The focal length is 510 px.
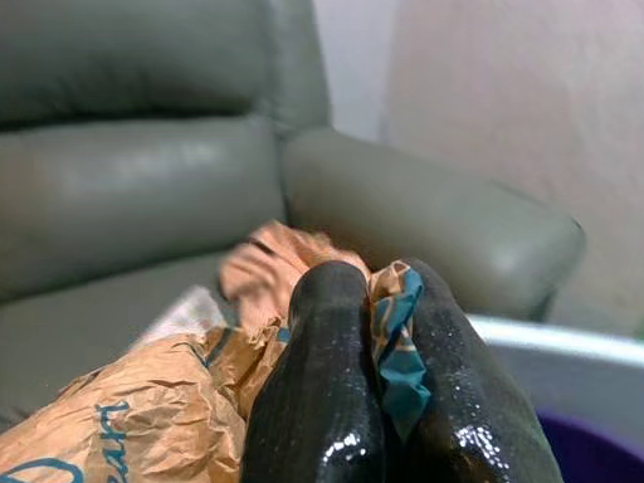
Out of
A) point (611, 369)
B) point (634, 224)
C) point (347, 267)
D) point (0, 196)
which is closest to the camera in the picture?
point (347, 267)

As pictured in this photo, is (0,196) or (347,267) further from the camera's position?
(0,196)

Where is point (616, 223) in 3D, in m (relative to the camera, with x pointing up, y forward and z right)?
(0.037, 1.020, 0.599)

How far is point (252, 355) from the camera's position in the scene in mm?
119

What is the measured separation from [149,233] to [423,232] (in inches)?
17.81

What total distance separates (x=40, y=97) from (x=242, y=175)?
13.65 inches

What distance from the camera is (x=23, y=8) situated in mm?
811

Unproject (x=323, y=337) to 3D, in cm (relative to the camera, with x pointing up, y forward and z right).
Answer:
(-1.2, 6.6, 0.0)

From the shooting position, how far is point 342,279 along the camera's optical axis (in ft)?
0.274

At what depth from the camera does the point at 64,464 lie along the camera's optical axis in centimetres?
9.4

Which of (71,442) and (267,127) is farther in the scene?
(267,127)

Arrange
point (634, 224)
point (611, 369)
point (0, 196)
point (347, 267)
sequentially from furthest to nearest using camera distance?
point (634, 224) → point (0, 196) → point (611, 369) → point (347, 267)

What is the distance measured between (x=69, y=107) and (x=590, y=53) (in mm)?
976

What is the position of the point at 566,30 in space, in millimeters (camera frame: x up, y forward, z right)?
(433, 1032, 502)

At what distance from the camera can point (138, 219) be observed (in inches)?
33.61

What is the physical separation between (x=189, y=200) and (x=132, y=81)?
218mm

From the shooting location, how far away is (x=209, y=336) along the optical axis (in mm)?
135

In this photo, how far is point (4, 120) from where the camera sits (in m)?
0.842

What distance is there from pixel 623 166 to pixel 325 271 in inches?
42.70

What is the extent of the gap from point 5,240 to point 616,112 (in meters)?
1.119

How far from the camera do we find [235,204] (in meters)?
0.928

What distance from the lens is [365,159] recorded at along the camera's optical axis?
36.81 inches

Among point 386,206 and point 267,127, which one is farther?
point 267,127
